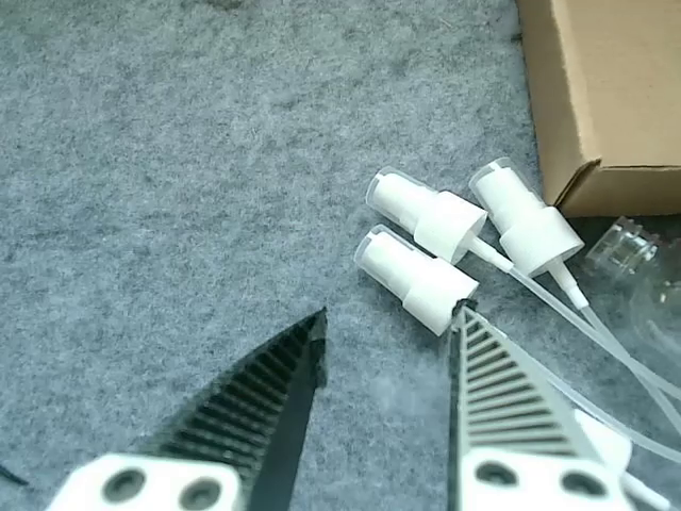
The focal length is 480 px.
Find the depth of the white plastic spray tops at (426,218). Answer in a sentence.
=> The distance between the lens and the white plastic spray tops at (426,218) is 166 mm.
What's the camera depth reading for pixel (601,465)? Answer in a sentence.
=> The distance between the lens and pixel (601,465) is 73 mm.
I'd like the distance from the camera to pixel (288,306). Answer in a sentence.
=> The depth of pixel (288,306) is 184 mm.
